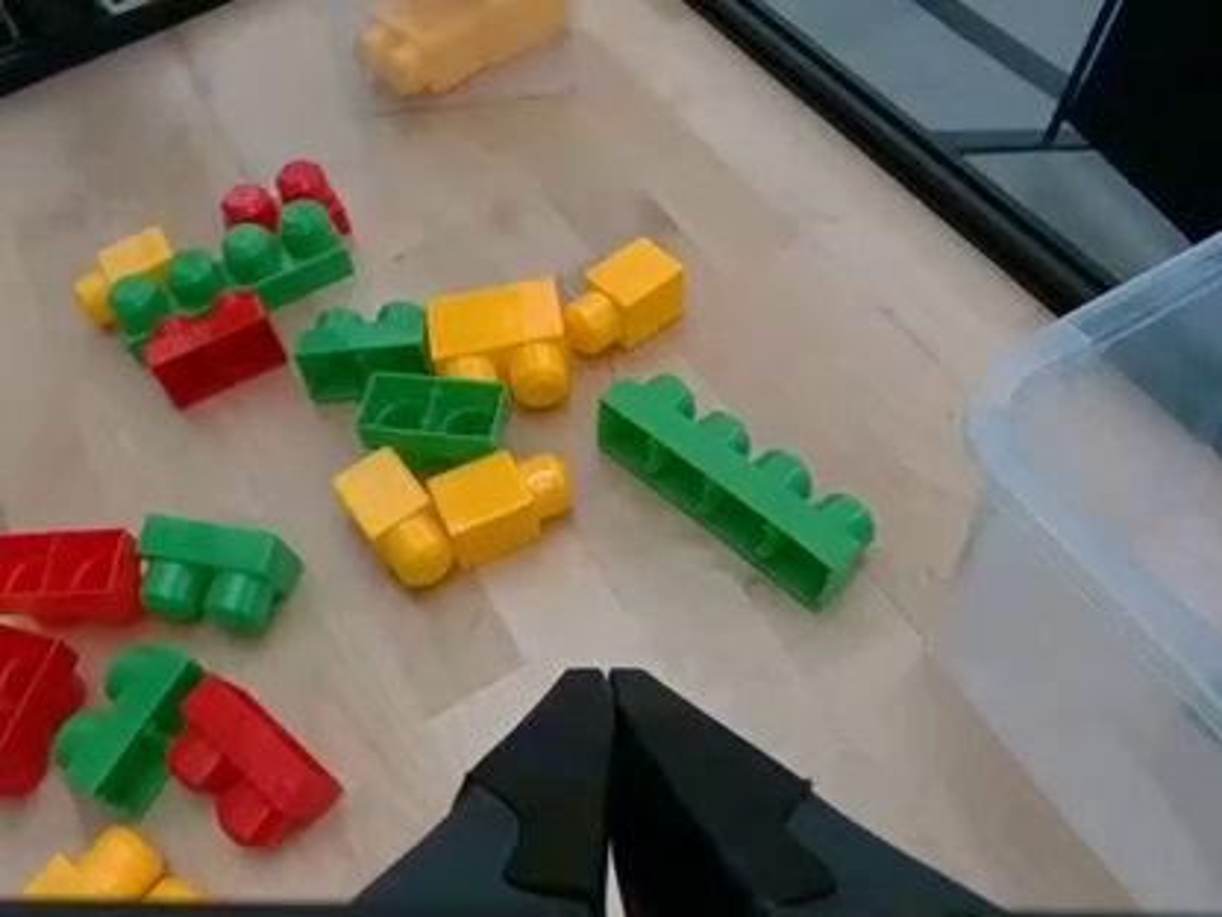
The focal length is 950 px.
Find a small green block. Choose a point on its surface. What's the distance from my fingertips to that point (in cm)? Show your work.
Where the fingertips would meet: at (613, 696), depth ≈ 10.9 cm
Small green block: at (351, 348), depth ≈ 44.9 cm
Forward = object depth - fingertip depth = 44.9 - 10.9 = 34.0 cm
Right of the fingertips ≈ -9.1 cm
Down from the fingertips ≈ -10.7 cm
Total distance = √(forward² + right² + down²) = √(34.0² + (-9.1)² + (-10.7)²) = 36.8 cm
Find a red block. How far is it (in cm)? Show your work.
Location: (239, 759)
Edge pixels: (184, 708), (302, 827)
Size in pixels = √((302 - 184)² + (827 - 708)²) = 168 px
Real size ≈ 6.5 cm
Depth = focal length × real size / size in pixels = 950 × 6.5 / 168 = 36.8 cm
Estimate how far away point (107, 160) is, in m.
0.602
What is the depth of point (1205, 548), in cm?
37.6
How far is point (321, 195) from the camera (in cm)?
51.3
